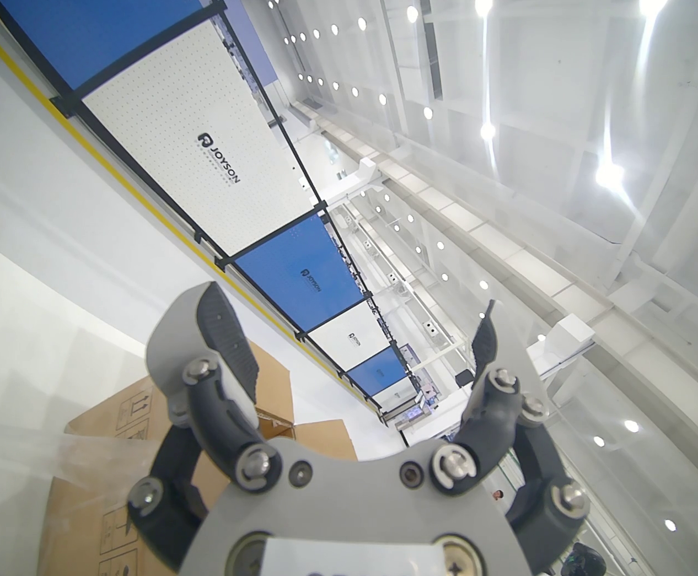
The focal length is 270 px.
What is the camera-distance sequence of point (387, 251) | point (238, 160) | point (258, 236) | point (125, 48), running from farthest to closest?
point (387, 251) > point (258, 236) > point (238, 160) > point (125, 48)

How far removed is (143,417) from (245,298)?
2560 mm

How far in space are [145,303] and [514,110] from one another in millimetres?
6335

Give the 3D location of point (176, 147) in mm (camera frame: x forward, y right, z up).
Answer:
(1852, -1236, 1003)

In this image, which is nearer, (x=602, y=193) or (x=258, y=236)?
(x=258, y=236)

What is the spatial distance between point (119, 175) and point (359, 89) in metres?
8.188

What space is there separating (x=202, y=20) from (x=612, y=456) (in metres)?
9.612

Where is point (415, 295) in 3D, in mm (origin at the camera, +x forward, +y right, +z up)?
(8149, 2094, -222)

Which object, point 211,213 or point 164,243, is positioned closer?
point 164,243

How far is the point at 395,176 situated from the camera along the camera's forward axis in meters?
7.868

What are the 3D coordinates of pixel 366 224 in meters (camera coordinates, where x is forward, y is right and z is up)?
(8.559, 0.579, 2.080)

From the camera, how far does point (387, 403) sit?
6001 millimetres

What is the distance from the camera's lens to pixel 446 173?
6847 millimetres

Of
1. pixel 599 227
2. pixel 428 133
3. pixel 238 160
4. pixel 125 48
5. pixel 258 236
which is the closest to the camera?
pixel 125 48

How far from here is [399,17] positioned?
5188 mm

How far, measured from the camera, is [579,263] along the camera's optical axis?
4.987 m

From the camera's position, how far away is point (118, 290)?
51.90 inches

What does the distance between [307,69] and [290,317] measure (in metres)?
9.539

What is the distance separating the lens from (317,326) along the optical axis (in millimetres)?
3623

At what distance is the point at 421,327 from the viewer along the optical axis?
26.210ft

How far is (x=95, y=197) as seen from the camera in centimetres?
146.4

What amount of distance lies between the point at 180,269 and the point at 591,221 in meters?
6.400

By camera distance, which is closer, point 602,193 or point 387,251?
point 602,193
